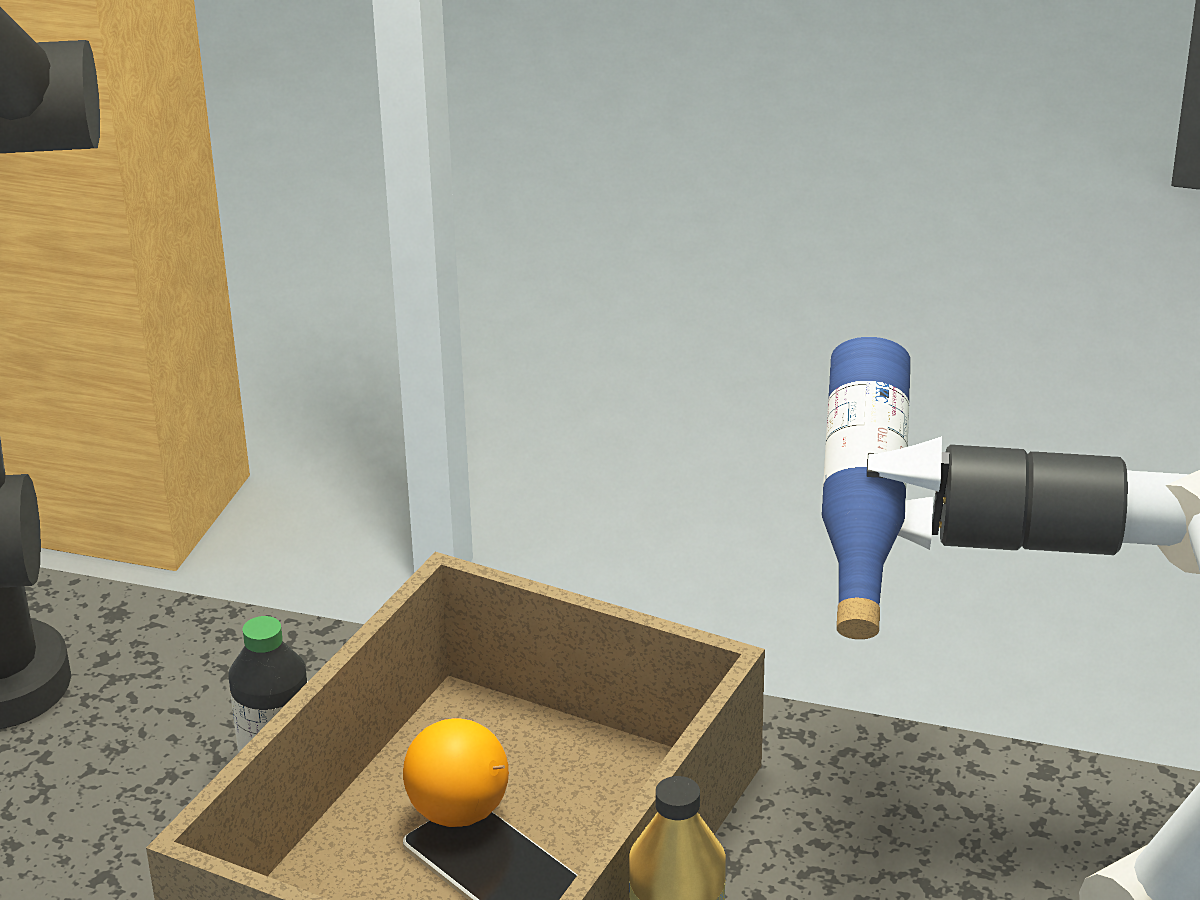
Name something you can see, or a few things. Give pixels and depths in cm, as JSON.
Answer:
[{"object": "phone", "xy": [489, 861], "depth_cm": 176.9}]

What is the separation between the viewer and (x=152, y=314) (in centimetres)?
321.4

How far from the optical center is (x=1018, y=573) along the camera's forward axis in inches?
133.22

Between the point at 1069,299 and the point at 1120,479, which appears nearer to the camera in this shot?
the point at 1120,479

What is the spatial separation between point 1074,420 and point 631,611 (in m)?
2.028

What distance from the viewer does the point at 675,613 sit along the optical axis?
331.5cm

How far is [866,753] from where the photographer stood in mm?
1885

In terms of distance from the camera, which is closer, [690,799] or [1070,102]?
[690,799]

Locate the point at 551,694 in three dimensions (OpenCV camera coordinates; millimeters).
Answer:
(-40, 204, 1927)

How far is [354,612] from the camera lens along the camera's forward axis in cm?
332.9

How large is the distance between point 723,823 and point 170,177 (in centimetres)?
169.2

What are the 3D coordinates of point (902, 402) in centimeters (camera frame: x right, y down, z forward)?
(22.3, -3.5, 170.0)

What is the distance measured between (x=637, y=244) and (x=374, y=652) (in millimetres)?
2493

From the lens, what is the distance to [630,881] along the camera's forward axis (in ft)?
5.219

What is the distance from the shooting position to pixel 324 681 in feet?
5.851

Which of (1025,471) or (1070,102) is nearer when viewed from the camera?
(1025,471)

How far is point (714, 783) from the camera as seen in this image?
1777 millimetres

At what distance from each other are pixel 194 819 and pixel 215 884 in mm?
61
